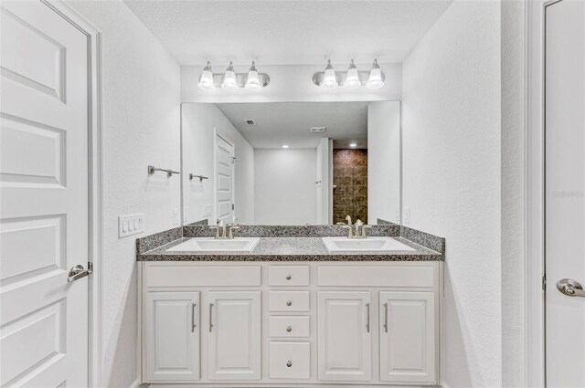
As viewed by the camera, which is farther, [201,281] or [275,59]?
[275,59]

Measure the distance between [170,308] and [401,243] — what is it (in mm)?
1533

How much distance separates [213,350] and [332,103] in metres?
1.81

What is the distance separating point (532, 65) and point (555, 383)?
1226 millimetres

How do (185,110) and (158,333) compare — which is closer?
(158,333)

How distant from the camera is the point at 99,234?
52.1 inches

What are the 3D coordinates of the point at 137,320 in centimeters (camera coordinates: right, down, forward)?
(-90, 74, 166)

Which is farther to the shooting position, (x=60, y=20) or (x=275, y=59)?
(x=275, y=59)

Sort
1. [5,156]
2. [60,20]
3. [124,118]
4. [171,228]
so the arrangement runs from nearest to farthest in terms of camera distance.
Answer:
[5,156] < [60,20] < [124,118] < [171,228]

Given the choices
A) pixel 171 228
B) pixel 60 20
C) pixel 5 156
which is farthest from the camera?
pixel 171 228

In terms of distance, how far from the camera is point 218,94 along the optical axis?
217 cm

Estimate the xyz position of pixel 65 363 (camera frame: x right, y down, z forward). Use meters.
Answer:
(-0.94, 0.71, 1.18)

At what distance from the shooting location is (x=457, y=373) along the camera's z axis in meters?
1.50

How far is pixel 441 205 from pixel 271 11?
142 centimetres

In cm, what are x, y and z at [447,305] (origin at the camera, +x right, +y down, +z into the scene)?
(87, 62, 160)

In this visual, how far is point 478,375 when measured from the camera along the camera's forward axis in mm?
1313

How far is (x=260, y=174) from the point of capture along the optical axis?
2254mm

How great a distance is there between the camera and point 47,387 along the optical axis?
3.65 ft

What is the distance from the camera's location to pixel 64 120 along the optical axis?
45.2 inches

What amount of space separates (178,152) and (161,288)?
3.24 ft

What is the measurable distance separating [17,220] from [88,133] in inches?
18.4

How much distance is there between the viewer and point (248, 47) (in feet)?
6.26

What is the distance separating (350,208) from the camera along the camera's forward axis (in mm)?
2209
